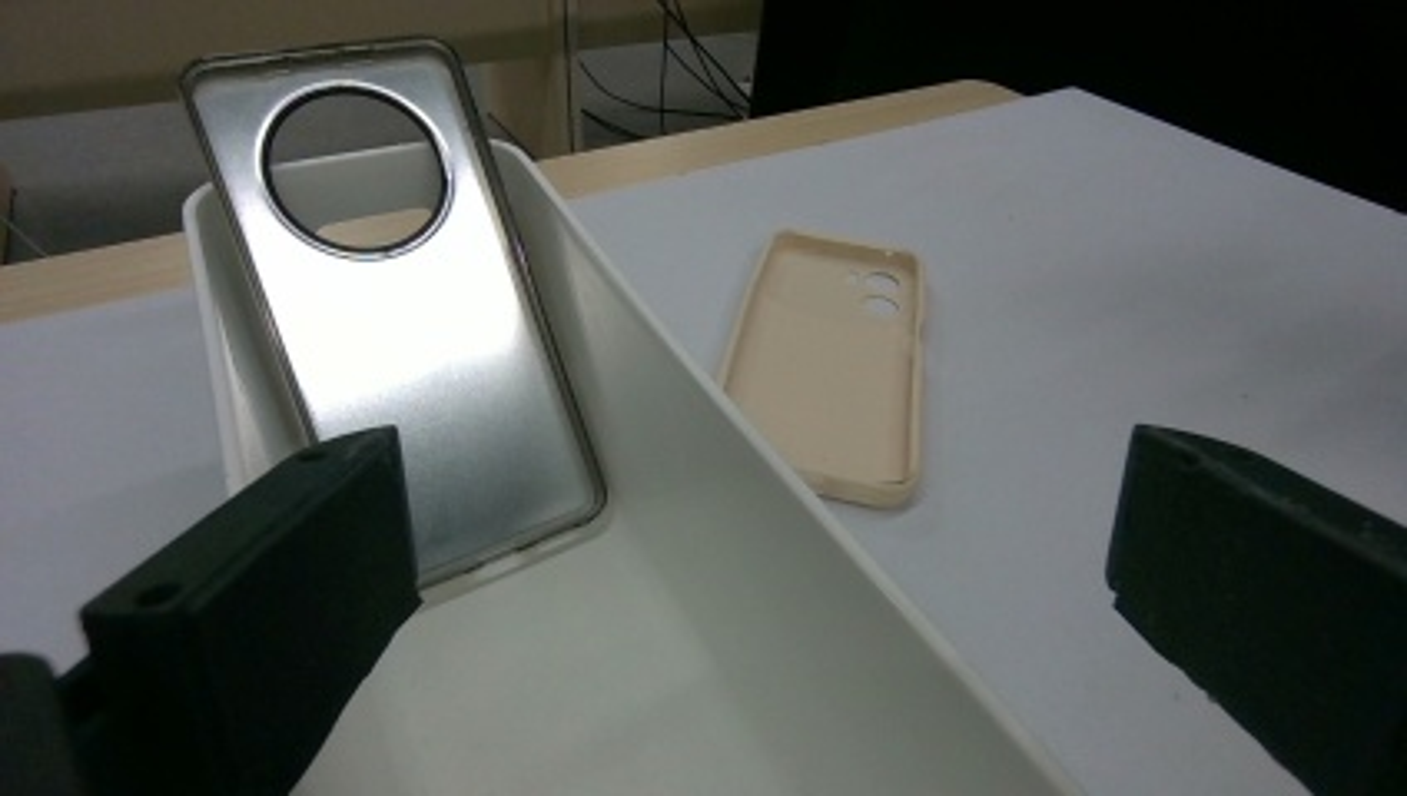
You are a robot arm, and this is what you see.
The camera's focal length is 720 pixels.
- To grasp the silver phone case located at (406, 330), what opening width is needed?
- Around 0.080 m
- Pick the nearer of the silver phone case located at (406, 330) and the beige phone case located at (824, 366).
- The silver phone case
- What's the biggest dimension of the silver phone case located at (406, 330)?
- Around 0.166 m
